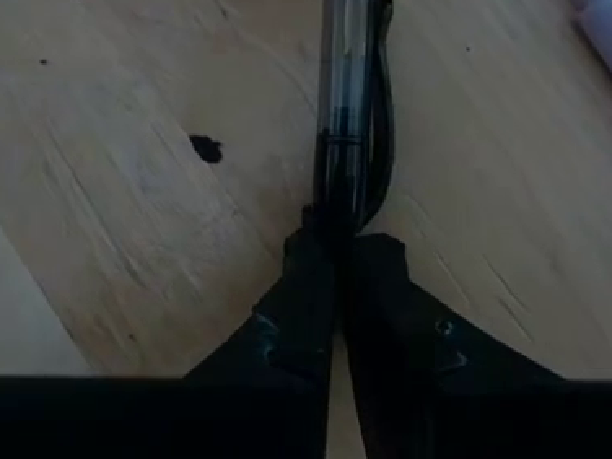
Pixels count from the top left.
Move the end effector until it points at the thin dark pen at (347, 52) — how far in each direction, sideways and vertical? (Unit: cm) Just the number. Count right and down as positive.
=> (0.1, -4.1)
